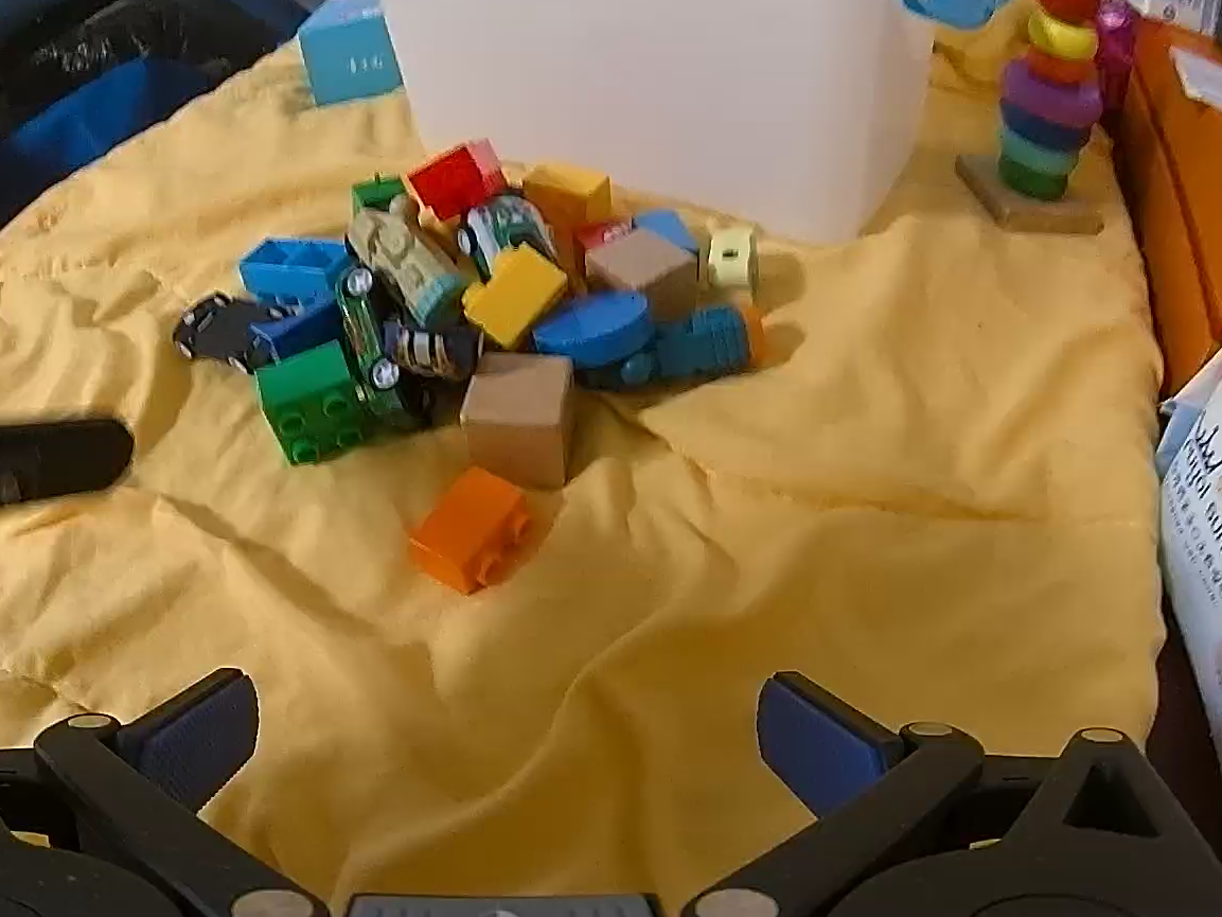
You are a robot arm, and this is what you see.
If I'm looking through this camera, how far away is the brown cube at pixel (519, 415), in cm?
22.9 cm

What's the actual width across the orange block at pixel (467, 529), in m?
0.035 m

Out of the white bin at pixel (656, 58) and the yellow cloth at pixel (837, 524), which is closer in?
The yellow cloth

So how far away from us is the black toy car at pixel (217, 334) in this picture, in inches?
12.1 in

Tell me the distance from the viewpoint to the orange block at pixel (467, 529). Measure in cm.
22.2 cm

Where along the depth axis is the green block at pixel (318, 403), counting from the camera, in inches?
10.0 in

